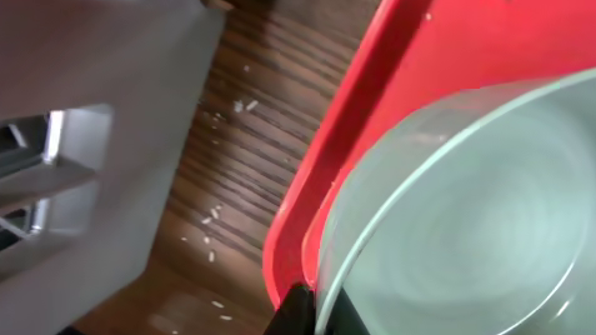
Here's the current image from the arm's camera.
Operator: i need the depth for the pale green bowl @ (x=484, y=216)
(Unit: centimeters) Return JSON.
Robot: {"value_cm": 12.9}
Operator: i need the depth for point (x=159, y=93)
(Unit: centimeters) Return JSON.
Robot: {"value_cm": 15.7}
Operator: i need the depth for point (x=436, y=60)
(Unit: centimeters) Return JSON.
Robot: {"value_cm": 15.4}
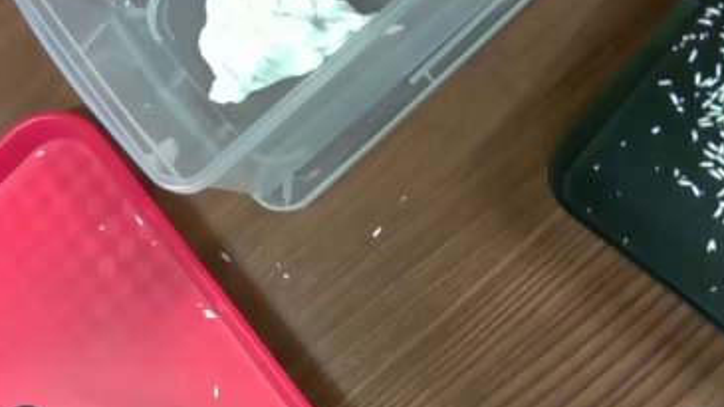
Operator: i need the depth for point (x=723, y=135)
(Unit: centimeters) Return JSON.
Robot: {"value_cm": 31.9}
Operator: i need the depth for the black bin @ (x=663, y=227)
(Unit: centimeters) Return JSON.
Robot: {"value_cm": 32.0}
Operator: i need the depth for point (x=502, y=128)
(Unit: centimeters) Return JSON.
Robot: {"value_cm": 34.6}
